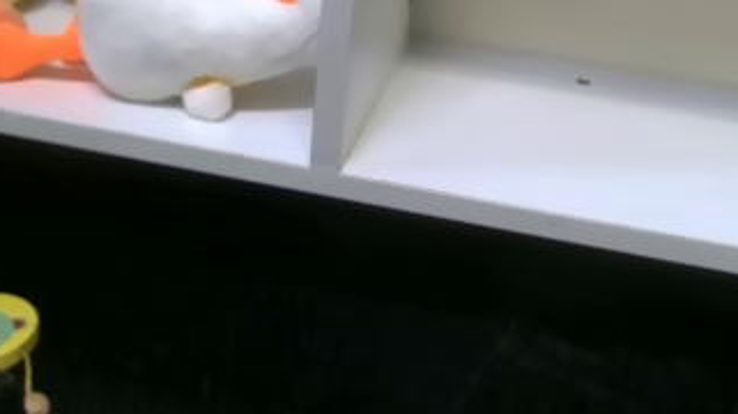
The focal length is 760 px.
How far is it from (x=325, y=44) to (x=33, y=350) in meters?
0.184

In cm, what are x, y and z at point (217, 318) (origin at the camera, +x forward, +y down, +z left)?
(36.2, 5.2, 7.1)

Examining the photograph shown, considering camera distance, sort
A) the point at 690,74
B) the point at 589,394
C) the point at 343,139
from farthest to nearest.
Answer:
the point at 690,74
the point at 589,394
the point at 343,139

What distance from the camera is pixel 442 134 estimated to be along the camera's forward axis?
36.4 centimetres

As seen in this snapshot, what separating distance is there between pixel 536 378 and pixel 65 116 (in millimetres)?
246

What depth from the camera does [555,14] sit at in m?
0.467

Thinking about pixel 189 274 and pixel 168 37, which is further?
pixel 189 274

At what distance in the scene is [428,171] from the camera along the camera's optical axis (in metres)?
0.329

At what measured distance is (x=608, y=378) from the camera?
1.159 feet

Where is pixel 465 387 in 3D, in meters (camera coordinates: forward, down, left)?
(0.339, 0.080, -0.043)

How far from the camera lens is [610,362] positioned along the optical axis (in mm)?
362

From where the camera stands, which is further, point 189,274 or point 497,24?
point 497,24

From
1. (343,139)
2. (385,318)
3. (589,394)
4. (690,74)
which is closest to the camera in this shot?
(343,139)

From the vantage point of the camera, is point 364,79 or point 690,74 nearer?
point 364,79

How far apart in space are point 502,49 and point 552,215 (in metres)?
0.205

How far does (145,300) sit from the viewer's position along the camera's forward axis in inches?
14.48

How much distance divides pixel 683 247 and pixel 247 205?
246 mm

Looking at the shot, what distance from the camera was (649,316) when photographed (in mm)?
393

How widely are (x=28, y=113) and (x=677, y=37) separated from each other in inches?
14.64

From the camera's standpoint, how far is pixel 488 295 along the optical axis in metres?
0.397

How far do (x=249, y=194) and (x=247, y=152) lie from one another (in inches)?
5.01

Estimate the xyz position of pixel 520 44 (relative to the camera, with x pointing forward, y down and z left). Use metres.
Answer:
(0.481, -0.105, -0.099)

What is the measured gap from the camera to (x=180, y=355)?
339 millimetres
